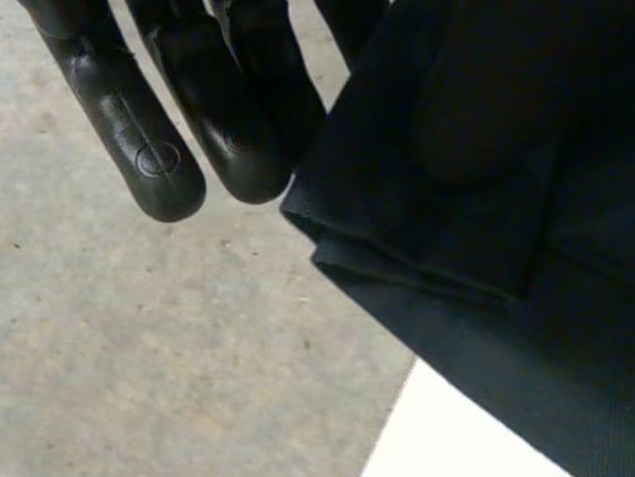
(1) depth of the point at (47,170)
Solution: 499 mm.
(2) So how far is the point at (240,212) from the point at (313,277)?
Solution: 91 mm.
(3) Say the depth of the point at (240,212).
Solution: 518 mm.
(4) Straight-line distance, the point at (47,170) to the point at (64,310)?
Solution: 127 mm.
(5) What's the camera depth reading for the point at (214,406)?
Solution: 518 mm.
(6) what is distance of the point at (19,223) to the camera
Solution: 497 mm.
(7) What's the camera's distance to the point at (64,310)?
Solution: 503 mm.
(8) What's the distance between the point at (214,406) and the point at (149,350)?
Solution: 78 mm.
